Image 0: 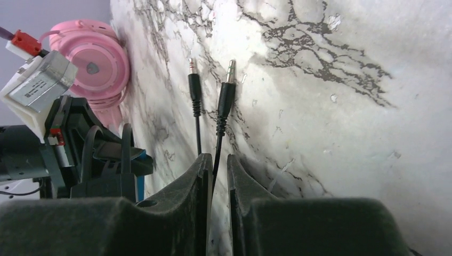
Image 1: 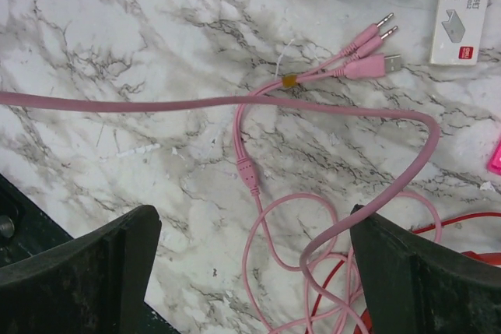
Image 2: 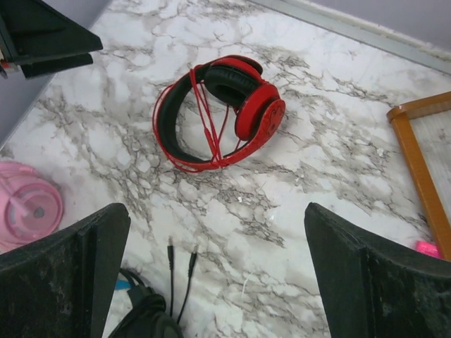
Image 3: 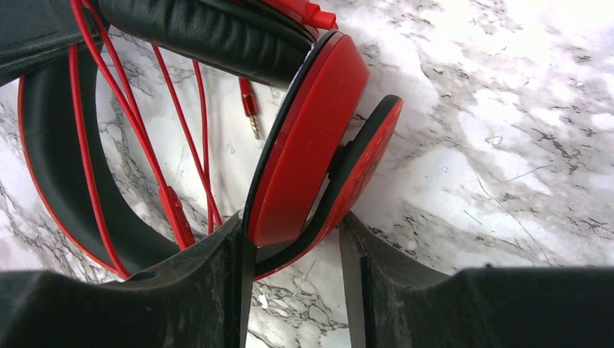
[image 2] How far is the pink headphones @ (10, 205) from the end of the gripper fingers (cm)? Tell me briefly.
Roughly 41.5 centimetres.
